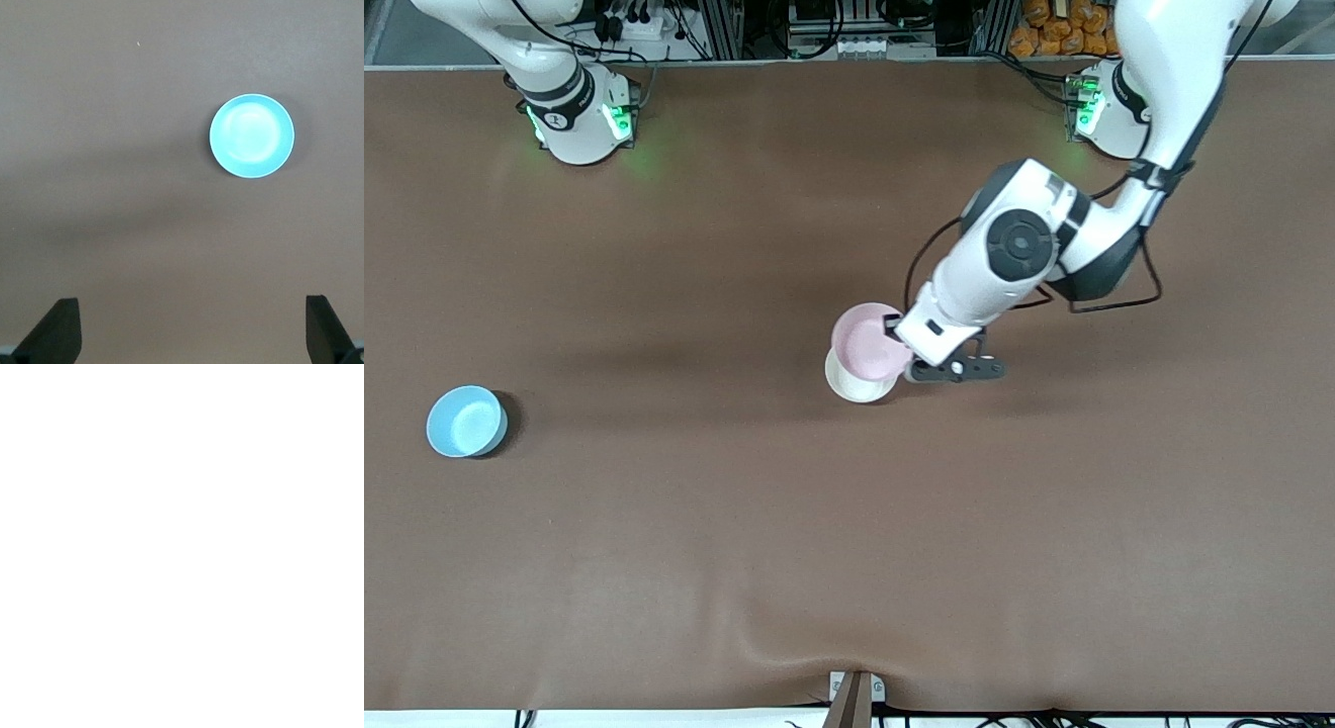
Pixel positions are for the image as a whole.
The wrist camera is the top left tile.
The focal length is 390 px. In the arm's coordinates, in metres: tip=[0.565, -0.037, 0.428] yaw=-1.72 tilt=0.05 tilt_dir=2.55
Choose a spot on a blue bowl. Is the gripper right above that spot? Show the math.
Blue bowl: pixel (252, 137)
Going straight down, the gripper lands at: (214, 159)
Gap right in the image ≈ 0.055 m
Gap up in the image ≈ 0.029 m
Image right, in the arm's axes = (cos(yaw), sin(yaw)) = (cos(-1.72), sin(-1.72)) = (-0.149, -0.989)
Image up, in the arm's axes = (-sin(yaw), cos(yaw)) = (0.989, -0.149)
Move = gap right × image right + gap up × image up = 0.055 × (-0.149, -0.989) + 0.029 × (0.989, -0.149) = (0.020, -0.059) m
New position = tip + move = (0.565, -0.037) + (0.020, -0.059) = (0.585, -0.096) m
Length of the move = √(0.020² + (-0.059)²) = 0.062 m
Lined up (within 0.02 m)? 0.062 ≥ 0.02, so no
